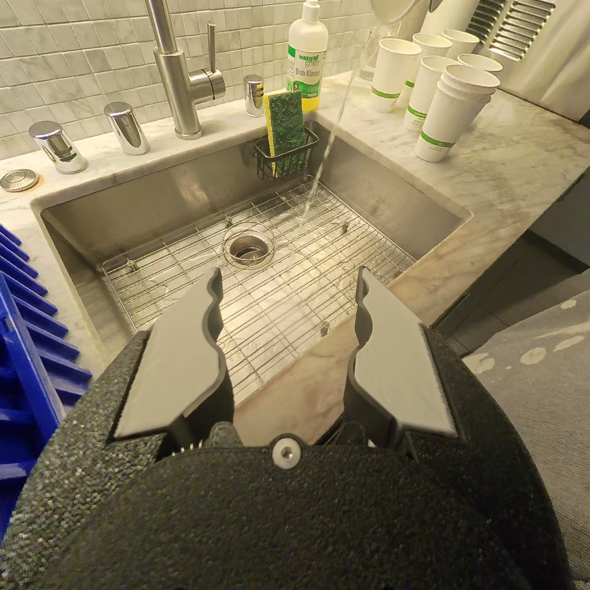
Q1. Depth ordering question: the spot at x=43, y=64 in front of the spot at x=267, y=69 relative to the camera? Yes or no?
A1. yes

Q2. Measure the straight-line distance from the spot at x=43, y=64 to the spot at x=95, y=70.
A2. 6.4 centimeters

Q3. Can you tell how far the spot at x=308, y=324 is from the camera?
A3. 49.0 centimeters

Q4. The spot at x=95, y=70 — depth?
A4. 39.8 centimeters

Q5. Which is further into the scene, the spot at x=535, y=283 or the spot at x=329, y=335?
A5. the spot at x=535, y=283

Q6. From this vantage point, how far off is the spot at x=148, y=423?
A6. 6.1 centimeters

